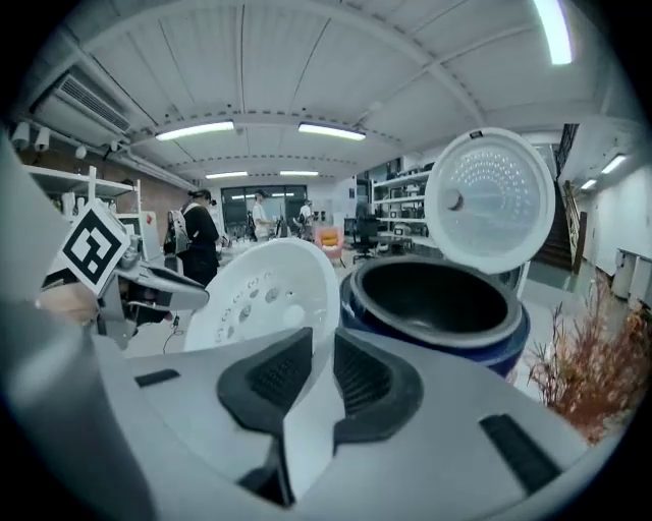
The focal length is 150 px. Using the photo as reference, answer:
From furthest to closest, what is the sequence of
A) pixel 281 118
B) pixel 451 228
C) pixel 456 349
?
pixel 281 118, pixel 451 228, pixel 456 349

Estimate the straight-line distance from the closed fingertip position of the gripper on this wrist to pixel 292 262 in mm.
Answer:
83

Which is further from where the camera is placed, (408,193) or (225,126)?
(408,193)

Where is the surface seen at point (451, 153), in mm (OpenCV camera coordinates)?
(267, -214, 235)

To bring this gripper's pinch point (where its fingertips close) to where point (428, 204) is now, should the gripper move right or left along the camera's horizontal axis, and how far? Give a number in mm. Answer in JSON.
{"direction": "right", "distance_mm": 251}

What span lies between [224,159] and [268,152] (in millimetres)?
1221

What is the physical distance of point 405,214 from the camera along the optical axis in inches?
115.33

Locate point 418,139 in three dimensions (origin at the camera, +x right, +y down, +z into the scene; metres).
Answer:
(1.978, -2.446, 2.543)

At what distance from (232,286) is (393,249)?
311.7 centimetres

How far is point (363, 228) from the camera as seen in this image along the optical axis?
350.4cm

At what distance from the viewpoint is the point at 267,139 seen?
277.7 cm

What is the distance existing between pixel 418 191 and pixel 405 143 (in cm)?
129.1

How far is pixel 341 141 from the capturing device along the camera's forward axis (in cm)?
311.4

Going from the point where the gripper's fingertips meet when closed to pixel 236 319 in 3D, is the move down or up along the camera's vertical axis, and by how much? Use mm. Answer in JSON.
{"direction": "down", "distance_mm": 25}

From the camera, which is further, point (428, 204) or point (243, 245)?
point (243, 245)

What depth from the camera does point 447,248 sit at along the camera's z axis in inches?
11.00

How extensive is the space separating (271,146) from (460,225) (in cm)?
408.1

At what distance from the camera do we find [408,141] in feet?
9.11

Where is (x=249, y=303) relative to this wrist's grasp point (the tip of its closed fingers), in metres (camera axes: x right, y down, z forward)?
(-0.086, 0.008, 0.066)

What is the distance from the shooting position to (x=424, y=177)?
242.4 cm

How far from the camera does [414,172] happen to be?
260.3cm

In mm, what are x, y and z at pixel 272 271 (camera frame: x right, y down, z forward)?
(-65, 21, 183)

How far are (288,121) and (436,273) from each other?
301.2 centimetres

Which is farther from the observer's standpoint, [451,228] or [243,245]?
[243,245]

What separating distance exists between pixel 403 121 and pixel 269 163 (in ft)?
11.77

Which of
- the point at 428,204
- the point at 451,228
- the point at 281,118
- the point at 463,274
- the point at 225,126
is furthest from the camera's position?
the point at 281,118

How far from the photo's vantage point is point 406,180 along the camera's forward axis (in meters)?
2.78
